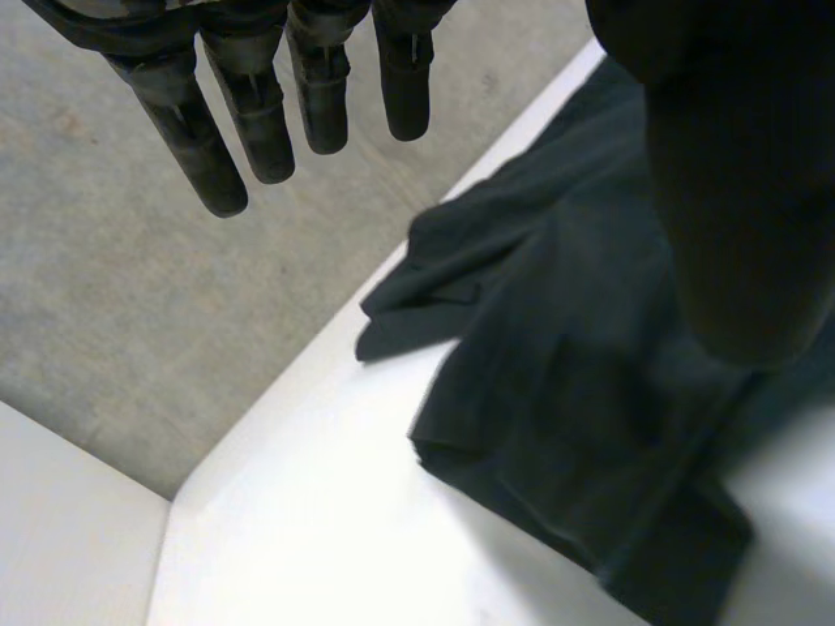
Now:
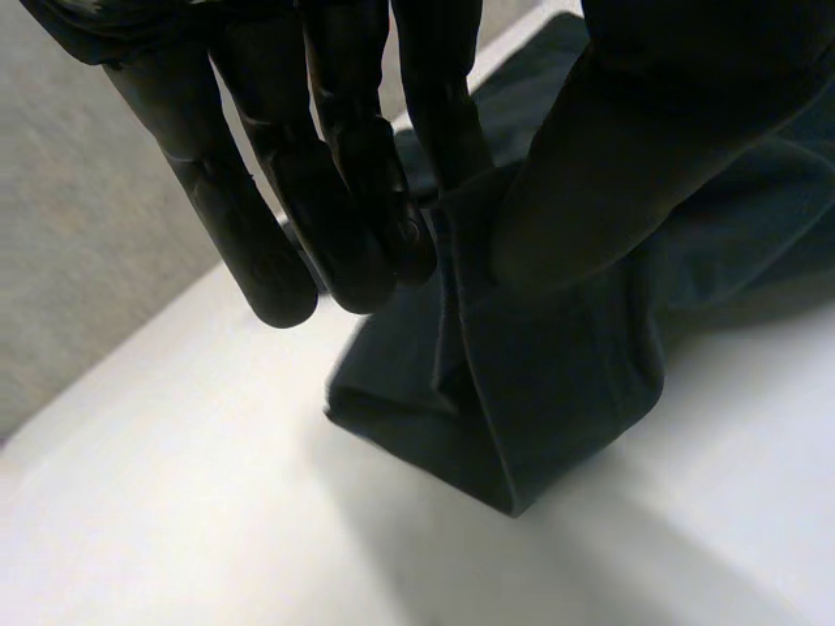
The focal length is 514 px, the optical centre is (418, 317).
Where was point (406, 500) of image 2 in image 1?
[492, 540]
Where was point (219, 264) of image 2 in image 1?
[331, 319]
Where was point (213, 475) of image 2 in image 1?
[339, 517]
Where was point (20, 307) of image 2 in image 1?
[181, 375]
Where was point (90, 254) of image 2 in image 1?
[229, 325]
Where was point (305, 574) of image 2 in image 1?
[415, 604]
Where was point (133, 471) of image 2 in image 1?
[278, 513]
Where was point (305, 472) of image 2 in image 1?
[411, 515]
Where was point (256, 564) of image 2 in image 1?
[376, 594]
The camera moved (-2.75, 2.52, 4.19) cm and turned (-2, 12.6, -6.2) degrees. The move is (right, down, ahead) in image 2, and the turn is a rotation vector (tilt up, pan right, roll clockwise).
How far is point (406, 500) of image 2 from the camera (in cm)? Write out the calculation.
Same point in image 1: (492, 540)
Lens distortion: small
Corrected for the turn = (492, 540) rotated by (2, -12.6, 6.2) degrees = (355, 519)
Shift in x = 355 − 406 = -51 px
Pixels from centre = 355 − 418 = -63 px
Depth = (focal length × move right − pixels from centre × move ahead) ÷ shift = (514 × (-2.75) − (-63) × 4.19) ÷ (-51) = (-1413.5 − (-263.97)) ÷ (-51) = -1149.53 ÷ (-51) = 22.5 cm
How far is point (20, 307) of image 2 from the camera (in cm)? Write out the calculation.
Same point in image 1: (181, 375)
Lens distortion: small
Corrected for the turn = (181, 375) rotated by (2, -12.6, 6.2) degrees = (22, 328)
Shift in y = 328 − 307 = 21 px
Pixels from centre = 328 − 317 = 11 px
Depth = (focal length × move down − pixels from centre × move ahead) ÷ shift = (514 × 2.52 − 11 × 4.19) ÷ 21 = (1295.28 − 46.09) ÷ 21 = 1249.19 ÷ 21 = 59.5 cm
